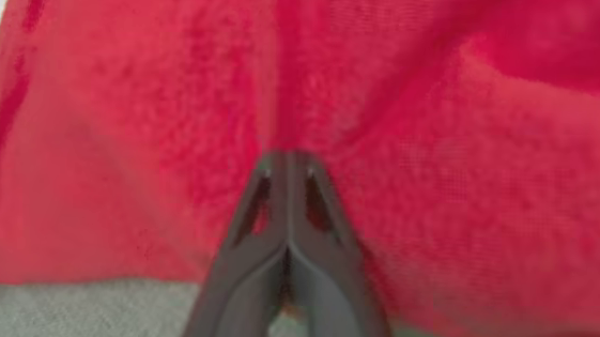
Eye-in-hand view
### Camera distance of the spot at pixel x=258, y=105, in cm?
From the viewpoint of this photo, the spot at pixel x=258, y=105 is 11.2cm away.

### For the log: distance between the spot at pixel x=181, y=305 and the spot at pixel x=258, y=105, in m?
Measured in 3D, the distance from the spot at pixel x=181, y=305 to the spot at pixel x=258, y=105 is 0.056m.

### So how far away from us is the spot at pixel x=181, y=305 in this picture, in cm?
Along the camera's viewing axis, the spot at pixel x=181, y=305 is 13.3cm out.

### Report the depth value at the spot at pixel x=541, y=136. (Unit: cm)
The spot at pixel x=541, y=136 has a depth from the camera of 9.0cm.

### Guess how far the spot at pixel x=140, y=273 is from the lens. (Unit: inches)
The camera is separated from the spot at pixel x=140, y=273 by 5.3in.

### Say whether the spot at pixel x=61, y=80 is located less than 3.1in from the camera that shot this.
no

